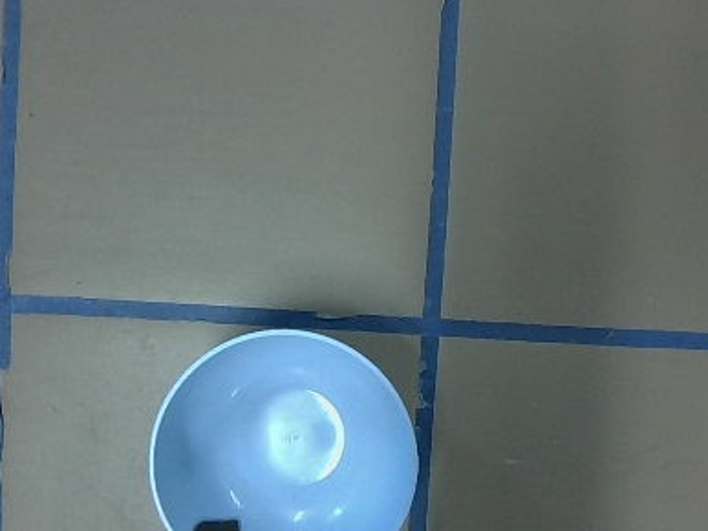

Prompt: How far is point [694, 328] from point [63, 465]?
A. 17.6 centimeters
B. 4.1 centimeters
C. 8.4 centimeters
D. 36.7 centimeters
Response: D

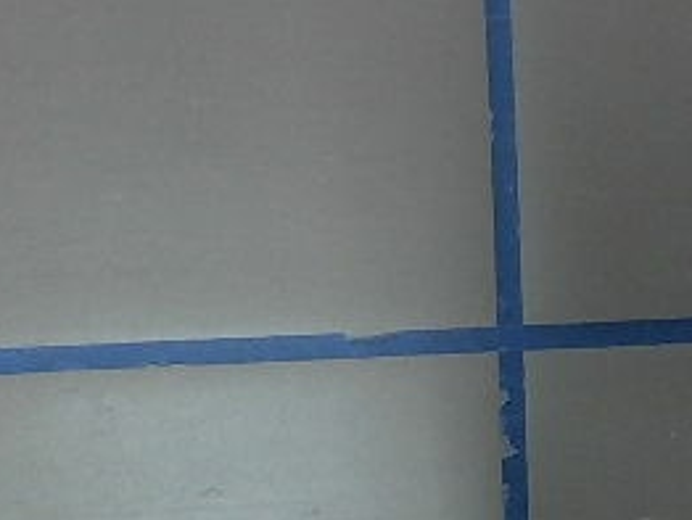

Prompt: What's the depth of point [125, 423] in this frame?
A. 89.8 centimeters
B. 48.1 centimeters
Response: B

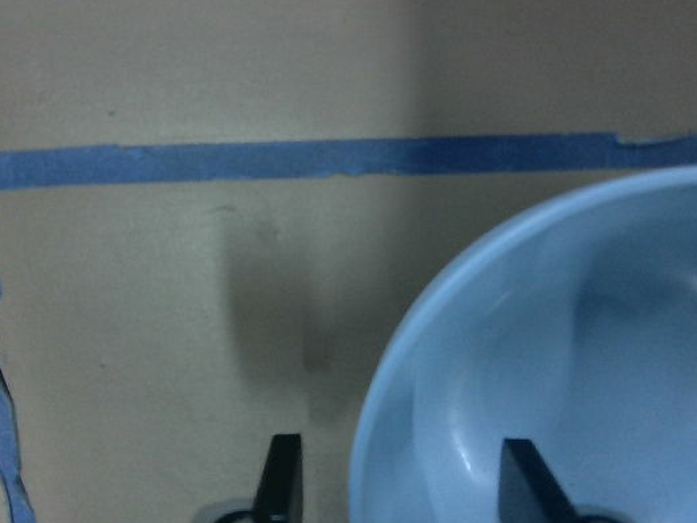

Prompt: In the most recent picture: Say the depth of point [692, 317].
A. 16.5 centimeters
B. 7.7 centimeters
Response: A

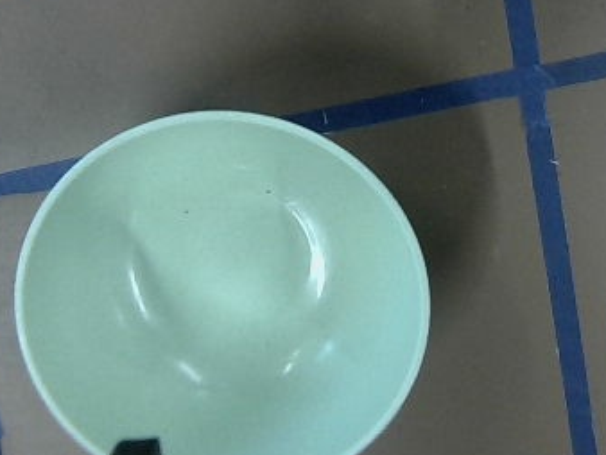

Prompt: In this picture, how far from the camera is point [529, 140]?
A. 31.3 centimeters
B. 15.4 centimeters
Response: A

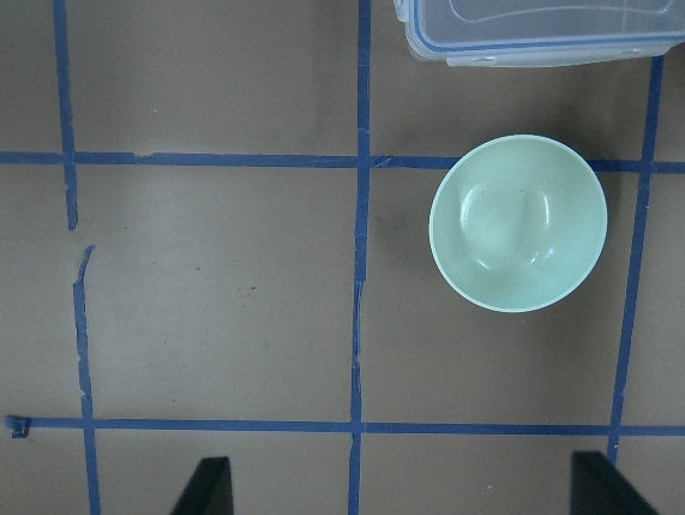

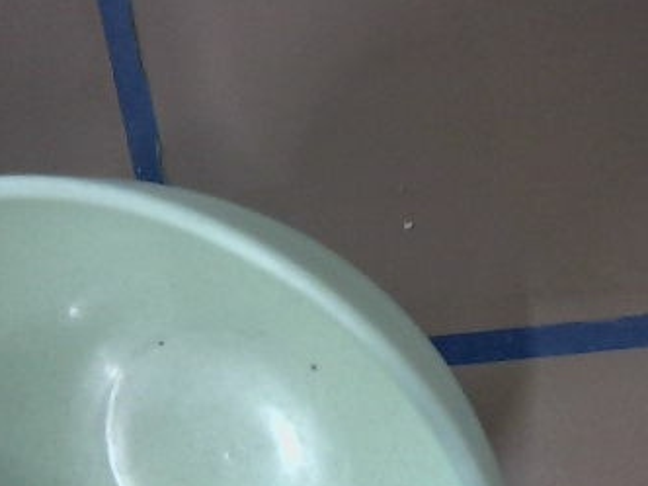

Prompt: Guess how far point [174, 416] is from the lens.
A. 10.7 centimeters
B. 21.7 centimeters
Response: B

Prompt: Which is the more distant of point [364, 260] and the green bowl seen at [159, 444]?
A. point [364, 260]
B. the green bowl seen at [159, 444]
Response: A

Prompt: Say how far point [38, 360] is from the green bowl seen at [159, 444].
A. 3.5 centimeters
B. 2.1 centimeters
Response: A

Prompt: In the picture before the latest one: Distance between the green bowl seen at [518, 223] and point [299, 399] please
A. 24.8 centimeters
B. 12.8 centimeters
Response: A

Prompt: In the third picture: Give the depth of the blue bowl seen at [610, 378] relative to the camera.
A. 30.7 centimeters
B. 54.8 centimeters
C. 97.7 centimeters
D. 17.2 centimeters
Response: D

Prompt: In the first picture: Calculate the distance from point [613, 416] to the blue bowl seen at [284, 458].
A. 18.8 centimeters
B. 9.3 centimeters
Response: A

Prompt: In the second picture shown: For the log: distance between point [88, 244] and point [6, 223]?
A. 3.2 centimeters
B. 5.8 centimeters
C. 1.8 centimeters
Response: A

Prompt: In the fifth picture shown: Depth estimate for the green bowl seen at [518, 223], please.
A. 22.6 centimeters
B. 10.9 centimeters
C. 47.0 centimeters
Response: C

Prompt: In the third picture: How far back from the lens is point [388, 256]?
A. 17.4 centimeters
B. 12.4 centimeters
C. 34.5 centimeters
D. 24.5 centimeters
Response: A

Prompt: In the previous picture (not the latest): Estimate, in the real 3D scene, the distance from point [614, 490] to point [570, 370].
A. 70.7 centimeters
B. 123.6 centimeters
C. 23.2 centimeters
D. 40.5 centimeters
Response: D

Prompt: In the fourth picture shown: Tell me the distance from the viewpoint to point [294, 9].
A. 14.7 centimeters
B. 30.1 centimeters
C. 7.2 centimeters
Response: B

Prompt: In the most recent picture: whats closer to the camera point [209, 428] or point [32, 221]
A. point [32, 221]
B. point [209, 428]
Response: A

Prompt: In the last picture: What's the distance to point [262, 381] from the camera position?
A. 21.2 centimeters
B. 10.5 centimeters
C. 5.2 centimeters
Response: A

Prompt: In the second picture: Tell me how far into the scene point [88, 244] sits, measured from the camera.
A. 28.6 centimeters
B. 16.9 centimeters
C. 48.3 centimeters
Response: C

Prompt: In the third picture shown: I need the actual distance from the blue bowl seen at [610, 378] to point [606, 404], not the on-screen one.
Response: 0.8 centimeters

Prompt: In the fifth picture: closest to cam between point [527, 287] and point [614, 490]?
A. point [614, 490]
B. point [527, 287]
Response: A

